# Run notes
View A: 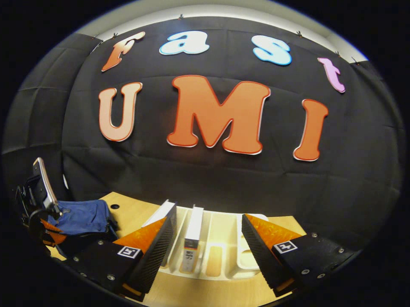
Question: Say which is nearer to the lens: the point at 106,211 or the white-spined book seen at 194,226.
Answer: white-spined book seen at 194,226

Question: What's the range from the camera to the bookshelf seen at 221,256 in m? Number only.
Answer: 0.338

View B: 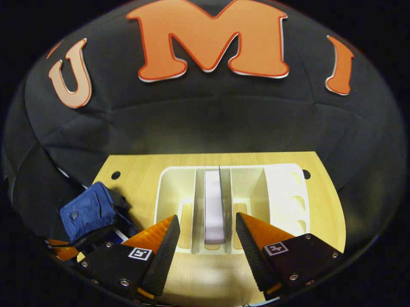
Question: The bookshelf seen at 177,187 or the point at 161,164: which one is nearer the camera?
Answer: bookshelf seen at 177,187

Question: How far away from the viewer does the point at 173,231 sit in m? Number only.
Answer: 0.108

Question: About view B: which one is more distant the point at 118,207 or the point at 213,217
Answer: point at 118,207

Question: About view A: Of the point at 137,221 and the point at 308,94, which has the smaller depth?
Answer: point at 308,94

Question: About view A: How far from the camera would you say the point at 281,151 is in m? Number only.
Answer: 0.458

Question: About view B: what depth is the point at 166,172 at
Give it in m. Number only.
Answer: 0.317

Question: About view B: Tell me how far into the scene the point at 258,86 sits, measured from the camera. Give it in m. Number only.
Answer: 0.277

